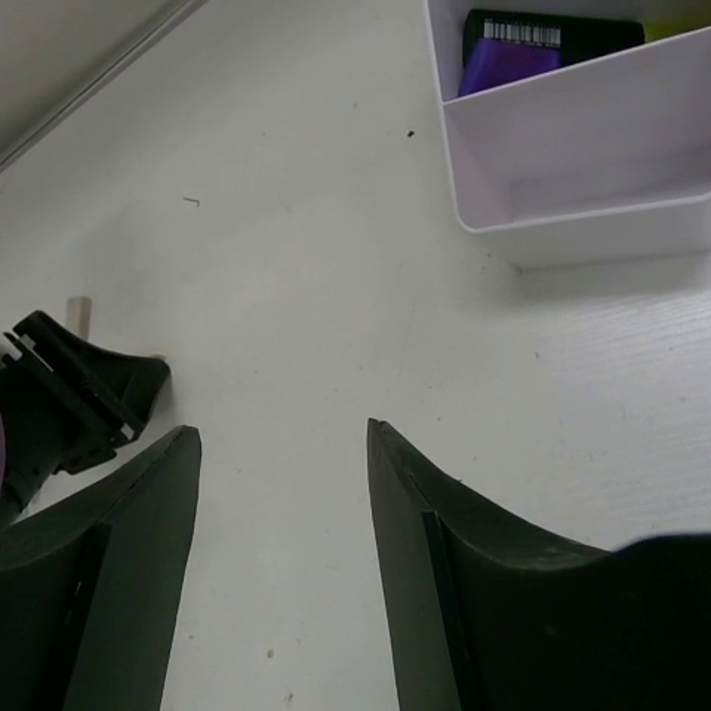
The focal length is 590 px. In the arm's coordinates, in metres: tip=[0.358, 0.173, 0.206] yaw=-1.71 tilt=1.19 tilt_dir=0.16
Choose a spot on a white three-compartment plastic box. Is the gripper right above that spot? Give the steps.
White three-compartment plastic box: pixel (591, 162)
Where the gripper would land: (514, 458)
Gap right in the image: about 0.057 m
Gap up in the image: about 0.125 m
Image right, in the arm's axes = (cos(yaw), sin(yaw)) = (cos(-1.71), sin(-1.71)) = (-0.139, -0.990)
Image up, in the arm's axes = (-sin(yaw), cos(yaw)) = (0.990, -0.139)
Move = gap right * image right + gap up * image up = 0.057 * (-0.139, -0.990) + 0.125 * (0.990, -0.139) = (0.116, -0.074) m
Target = tip + move = (0.358, 0.173) + (0.116, -0.074) = (0.474, 0.099) m
Distance to move = sqrt(0.116^2 + (-0.074)^2) = 0.138 m
Lined up (within 0.02 m)? 0.138 >= 0.02, so no
